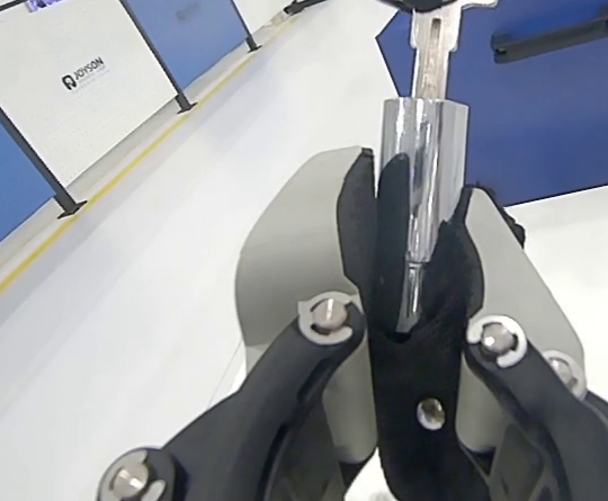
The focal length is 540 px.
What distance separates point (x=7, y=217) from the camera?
328.6 centimeters
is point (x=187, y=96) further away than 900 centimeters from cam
no
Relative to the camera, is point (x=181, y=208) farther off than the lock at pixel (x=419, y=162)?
yes
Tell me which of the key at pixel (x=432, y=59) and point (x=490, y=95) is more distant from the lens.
point (x=490, y=95)
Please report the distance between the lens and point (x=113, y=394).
180.2 centimeters
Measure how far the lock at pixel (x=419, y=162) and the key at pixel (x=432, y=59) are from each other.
2.5 centimeters
